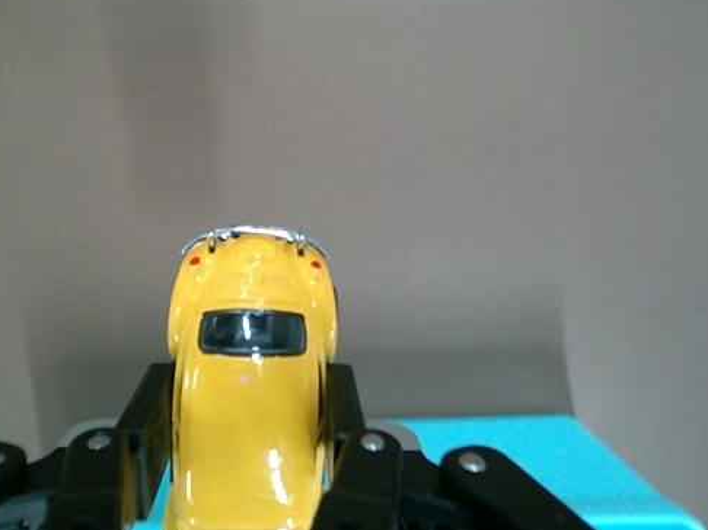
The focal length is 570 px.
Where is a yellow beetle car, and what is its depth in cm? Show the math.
Position in the image: (252, 322)
Edge pixels: (176, 382), (324, 384)
Apparent size = √((324 − 176)² + (384 − 382)²) = 148 px
True size ≈ 3.8 cm
Depth = focal length × true size / apparent size = 570 × 3.8 / 148 = 14.6 cm
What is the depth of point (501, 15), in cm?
31.7
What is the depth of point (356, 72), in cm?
32.2
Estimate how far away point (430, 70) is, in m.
0.322
